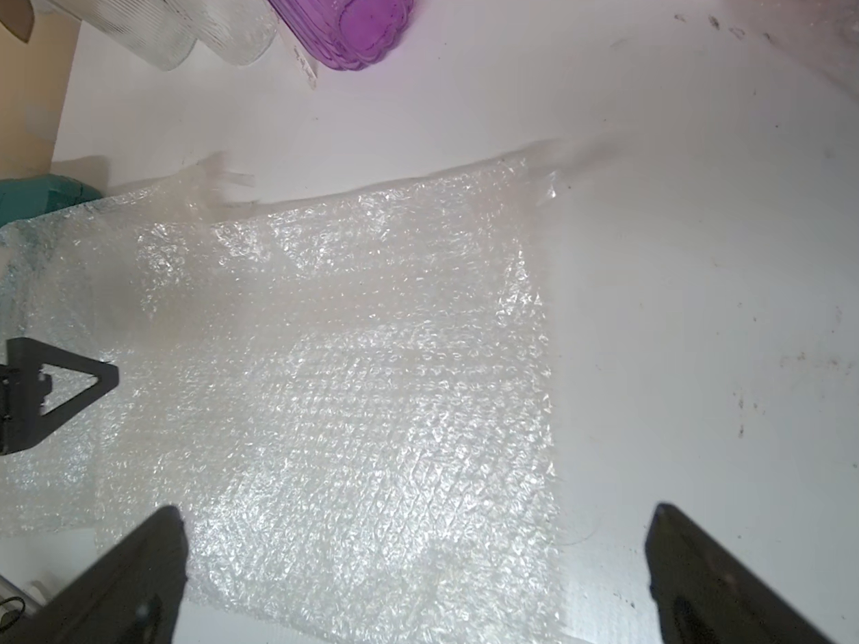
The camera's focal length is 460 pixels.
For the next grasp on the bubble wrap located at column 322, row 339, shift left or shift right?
Left
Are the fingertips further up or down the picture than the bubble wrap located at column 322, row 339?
Down
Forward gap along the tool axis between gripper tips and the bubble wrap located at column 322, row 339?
Roughly 9.2 in
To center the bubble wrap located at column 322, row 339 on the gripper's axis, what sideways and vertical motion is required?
Left: 2.5 in, then down: 4.4 in
